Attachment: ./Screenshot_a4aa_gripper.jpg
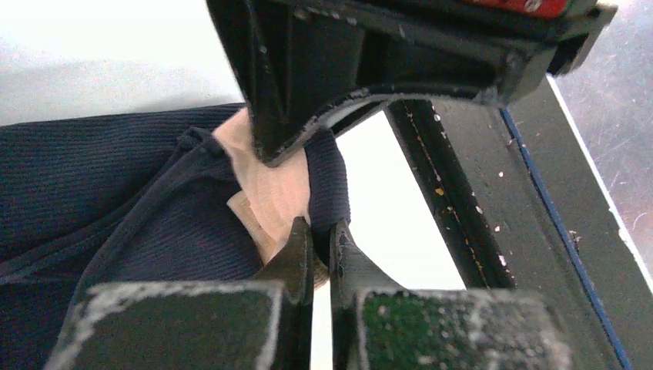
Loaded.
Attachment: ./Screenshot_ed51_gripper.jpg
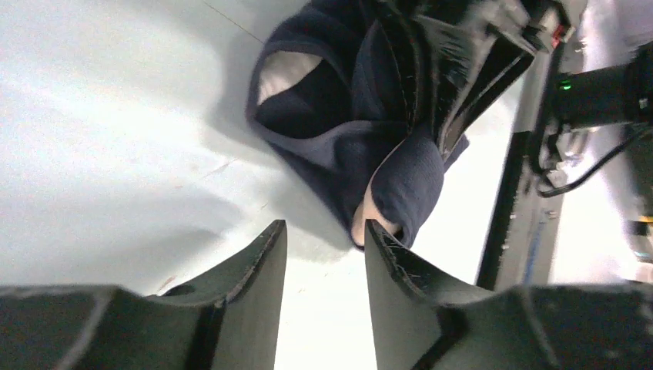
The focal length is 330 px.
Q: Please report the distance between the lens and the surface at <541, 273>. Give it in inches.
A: I'd say 14.6in.
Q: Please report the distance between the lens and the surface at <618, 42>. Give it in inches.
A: 22.3in, roughly.
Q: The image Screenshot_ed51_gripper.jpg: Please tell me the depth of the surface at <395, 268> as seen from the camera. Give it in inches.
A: About 3.5in.
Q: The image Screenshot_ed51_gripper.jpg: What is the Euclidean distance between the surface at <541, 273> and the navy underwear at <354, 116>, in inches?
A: My estimate is 12.6in.
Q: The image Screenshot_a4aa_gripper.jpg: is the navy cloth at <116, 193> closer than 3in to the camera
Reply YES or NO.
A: NO.
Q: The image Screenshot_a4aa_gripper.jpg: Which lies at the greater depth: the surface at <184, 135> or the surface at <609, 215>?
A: The surface at <609, 215>.
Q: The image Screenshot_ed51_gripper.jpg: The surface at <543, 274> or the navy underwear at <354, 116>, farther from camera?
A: the surface at <543, 274>
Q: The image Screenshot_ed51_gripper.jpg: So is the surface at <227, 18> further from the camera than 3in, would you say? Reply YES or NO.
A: YES.
